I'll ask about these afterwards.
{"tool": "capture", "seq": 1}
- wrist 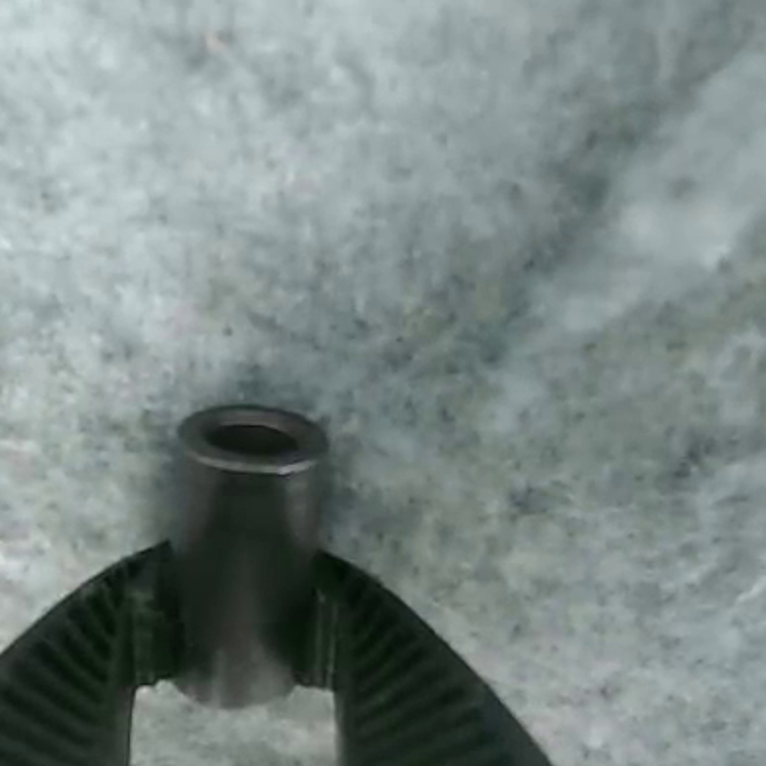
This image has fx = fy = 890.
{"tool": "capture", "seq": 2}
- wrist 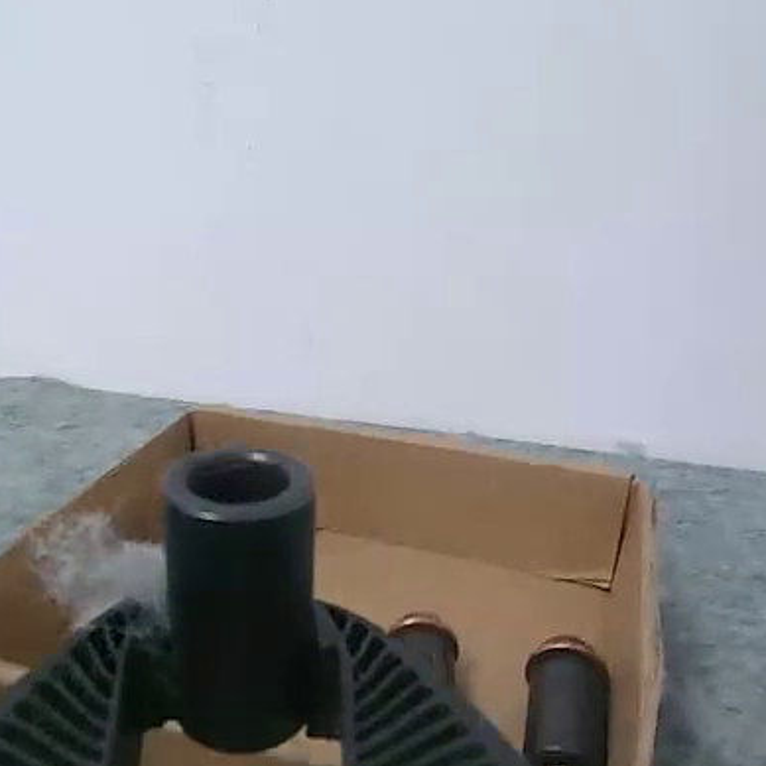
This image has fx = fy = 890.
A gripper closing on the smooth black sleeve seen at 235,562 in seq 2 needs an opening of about 0.018 m.
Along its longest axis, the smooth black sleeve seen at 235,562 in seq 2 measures 0.039 m.
